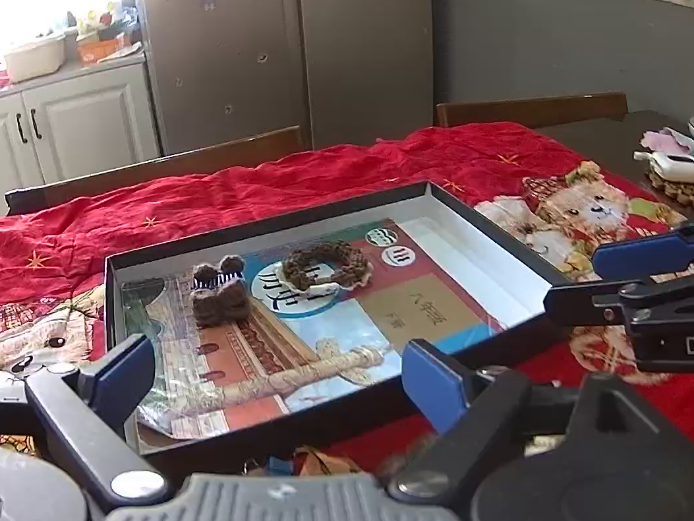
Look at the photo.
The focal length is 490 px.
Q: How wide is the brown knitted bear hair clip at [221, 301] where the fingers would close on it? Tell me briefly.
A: The brown knitted bear hair clip at [221, 301]: about 4.2 centimeters.
